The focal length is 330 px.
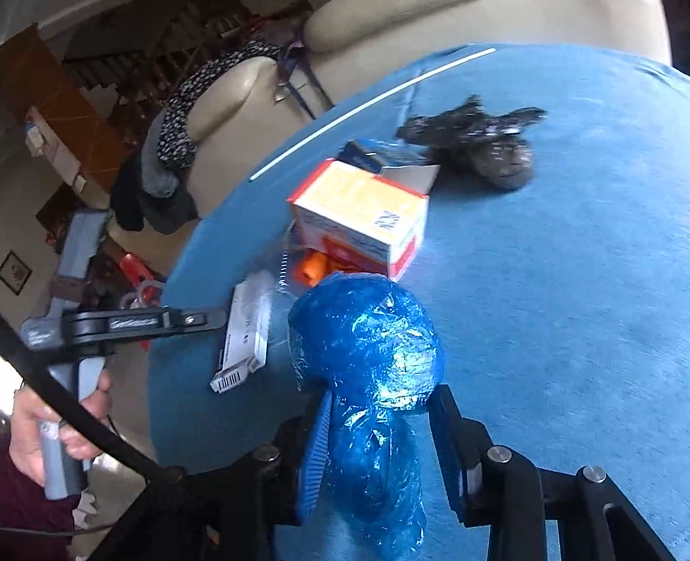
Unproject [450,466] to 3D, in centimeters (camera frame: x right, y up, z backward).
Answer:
(2.9, -5.2, -7.7)

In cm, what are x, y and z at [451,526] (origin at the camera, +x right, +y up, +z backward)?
(4.4, -10.7, -10.8)

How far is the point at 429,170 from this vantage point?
10.06 inches

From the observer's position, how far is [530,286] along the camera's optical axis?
16.4 cm

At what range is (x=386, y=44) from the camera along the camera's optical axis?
0.612 metres

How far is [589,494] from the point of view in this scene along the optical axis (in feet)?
0.157

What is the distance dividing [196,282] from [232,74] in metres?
0.733

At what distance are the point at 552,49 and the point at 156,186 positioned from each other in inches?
47.79

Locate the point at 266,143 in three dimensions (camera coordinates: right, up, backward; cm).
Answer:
(-24.3, 41.8, -91.6)

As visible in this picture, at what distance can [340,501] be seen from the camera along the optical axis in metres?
0.101

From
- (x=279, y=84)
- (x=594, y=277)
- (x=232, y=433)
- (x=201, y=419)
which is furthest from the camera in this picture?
(x=279, y=84)

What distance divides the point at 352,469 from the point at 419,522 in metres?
0.041

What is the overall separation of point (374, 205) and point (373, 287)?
93mm

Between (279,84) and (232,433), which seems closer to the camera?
(232,433)

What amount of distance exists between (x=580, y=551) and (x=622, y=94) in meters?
0.423

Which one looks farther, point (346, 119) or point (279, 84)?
point (279, 84)

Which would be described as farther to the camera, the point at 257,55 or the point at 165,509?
the point at 257,55

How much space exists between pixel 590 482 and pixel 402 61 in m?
0.816

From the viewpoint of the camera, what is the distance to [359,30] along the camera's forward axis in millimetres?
583

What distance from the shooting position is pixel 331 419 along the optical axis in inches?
4.10

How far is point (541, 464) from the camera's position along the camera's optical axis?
0.105m

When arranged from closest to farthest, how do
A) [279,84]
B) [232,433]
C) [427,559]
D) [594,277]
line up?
[427,559] < [594,277] < [232,433] < [279,84]

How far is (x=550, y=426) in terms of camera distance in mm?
113
